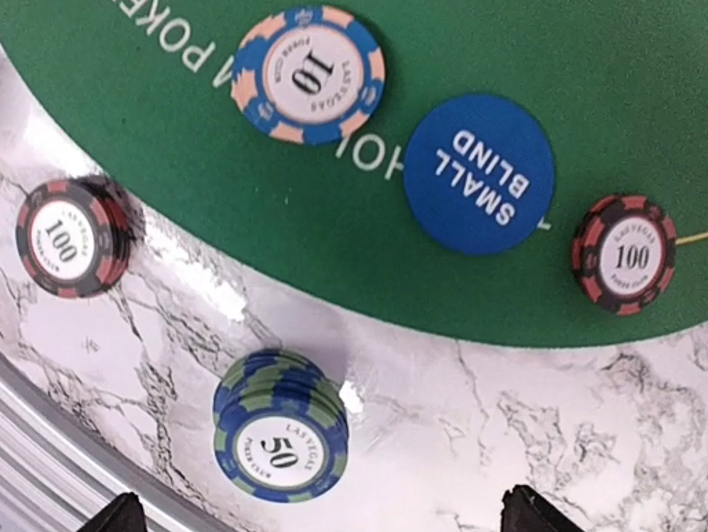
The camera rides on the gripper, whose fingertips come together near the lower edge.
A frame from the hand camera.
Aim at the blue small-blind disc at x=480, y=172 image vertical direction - up
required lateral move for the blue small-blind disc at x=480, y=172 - right
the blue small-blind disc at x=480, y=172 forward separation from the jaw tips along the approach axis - 7.3 cm
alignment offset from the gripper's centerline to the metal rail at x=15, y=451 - left: 14.5 cm, down: 6.4 cm
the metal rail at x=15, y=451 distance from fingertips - 17.3 cm
